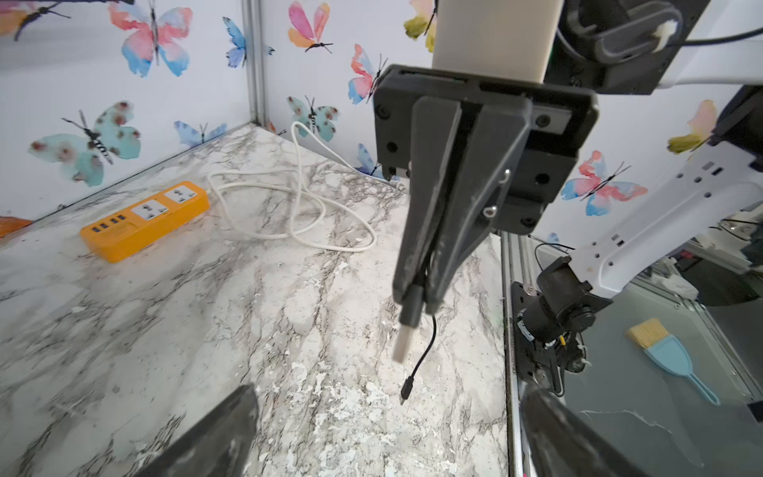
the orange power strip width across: 6.1 cm
